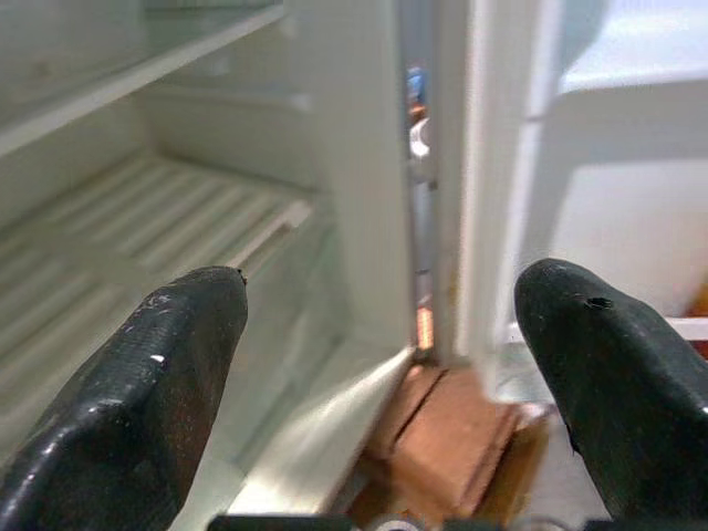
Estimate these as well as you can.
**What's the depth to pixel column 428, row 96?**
34.0cm, roughly.

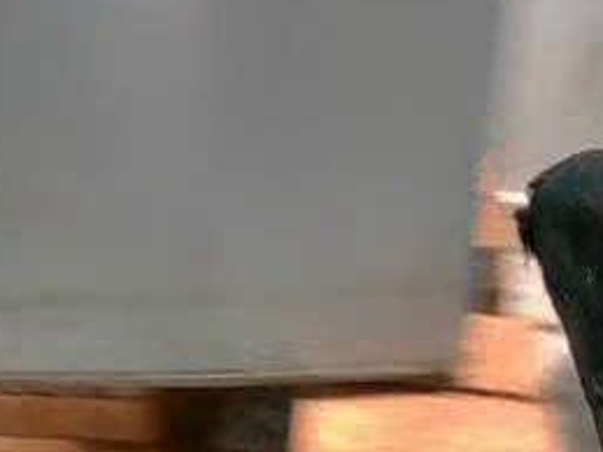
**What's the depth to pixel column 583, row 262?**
9.9cm, roughly.

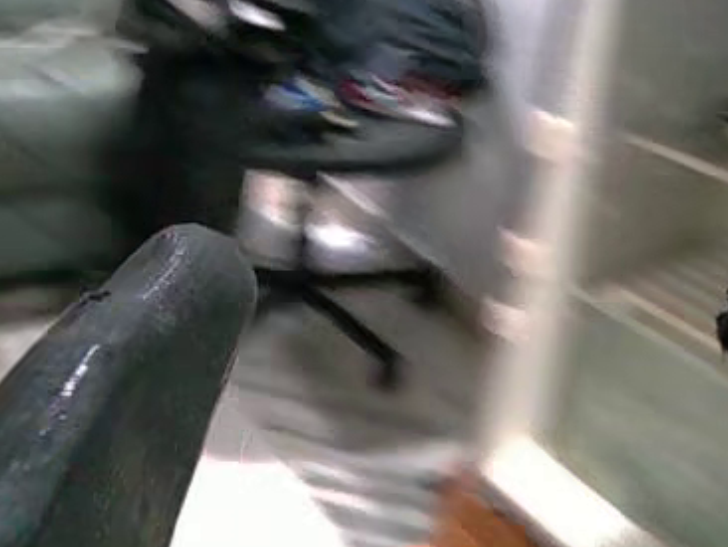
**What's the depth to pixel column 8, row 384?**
7.0cm, roughly.

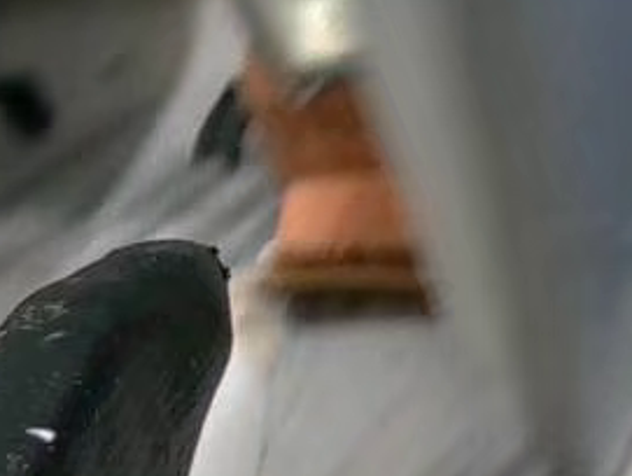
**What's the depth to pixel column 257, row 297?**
101.2cm, roughly.

